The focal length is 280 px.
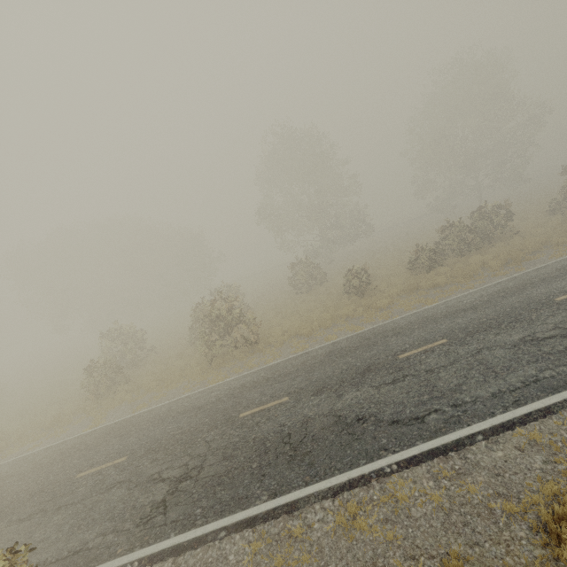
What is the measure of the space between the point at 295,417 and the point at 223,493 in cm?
271

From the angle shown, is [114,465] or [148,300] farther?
[148,300]

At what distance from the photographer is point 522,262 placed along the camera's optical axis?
15.2 m

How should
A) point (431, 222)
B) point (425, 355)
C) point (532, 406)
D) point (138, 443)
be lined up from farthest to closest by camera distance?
point (431, 222), point (138, 443), point (425, 355), point (532, 406)

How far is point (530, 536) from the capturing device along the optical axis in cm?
430

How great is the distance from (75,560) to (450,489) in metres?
8.35

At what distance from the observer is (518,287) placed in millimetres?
11922

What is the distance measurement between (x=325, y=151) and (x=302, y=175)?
12.3ft

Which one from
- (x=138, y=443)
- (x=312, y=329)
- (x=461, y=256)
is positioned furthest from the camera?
(x=461, y=256)

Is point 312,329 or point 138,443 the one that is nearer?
point 138,443

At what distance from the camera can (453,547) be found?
4.49 m

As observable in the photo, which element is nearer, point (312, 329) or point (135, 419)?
point (135, 419)

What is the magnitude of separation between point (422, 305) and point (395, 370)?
605 cm

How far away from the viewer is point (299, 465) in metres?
6.87

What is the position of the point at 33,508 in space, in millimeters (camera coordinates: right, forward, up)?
(-7690, 8711, -6928)

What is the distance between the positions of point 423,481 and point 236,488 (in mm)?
4225

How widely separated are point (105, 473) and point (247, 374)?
600 cm

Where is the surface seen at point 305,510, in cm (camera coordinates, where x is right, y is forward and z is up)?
(45, 589, -472)

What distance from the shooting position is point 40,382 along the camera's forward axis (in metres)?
27.6

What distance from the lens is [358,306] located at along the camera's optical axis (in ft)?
56.1
